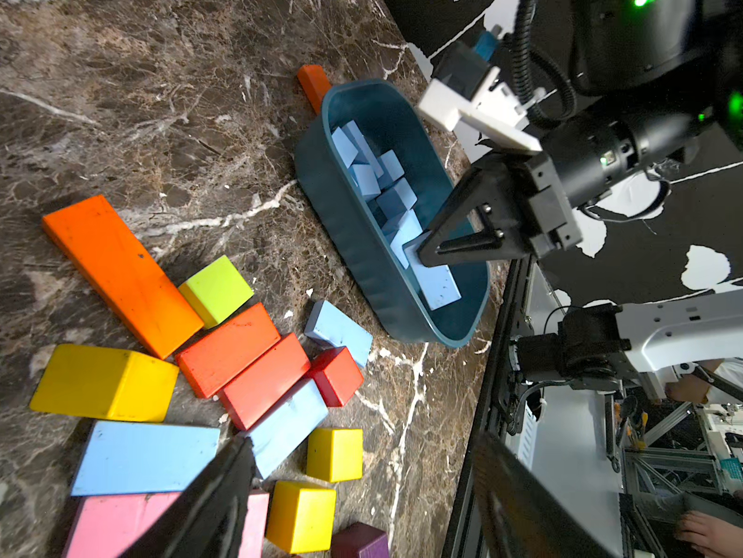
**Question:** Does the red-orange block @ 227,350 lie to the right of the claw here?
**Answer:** no

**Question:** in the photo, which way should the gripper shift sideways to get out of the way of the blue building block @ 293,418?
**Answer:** right

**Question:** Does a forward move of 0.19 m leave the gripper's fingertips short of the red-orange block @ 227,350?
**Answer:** no

